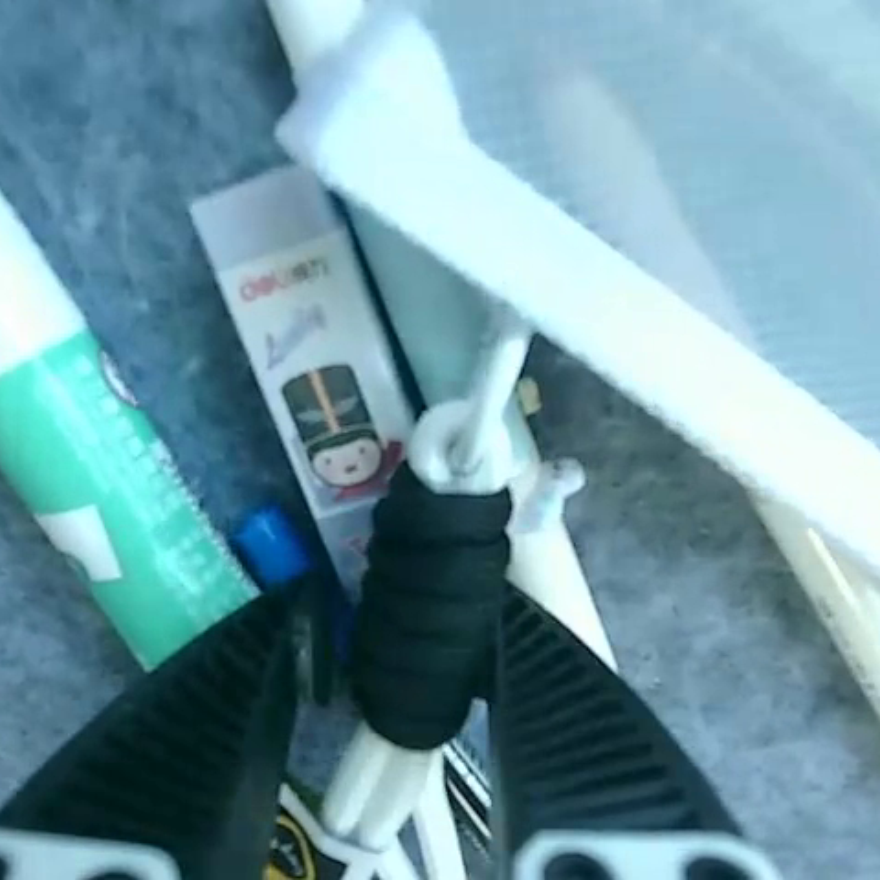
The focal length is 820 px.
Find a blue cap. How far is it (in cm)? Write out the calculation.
Position in the image: (268, 541)
Opposite edges: (252, 514), (289, 580)
Span in pixels = √((289 - 252)² + (580 - 514)²) = 76 px
Physical span ≈ 1.1 cm
Depth = focal length × physical span / span in pixels = 820 × 1.1 / 76 = 11.9 cm
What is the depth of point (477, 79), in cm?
10.3
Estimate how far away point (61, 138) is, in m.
0.106
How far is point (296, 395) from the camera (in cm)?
10.2
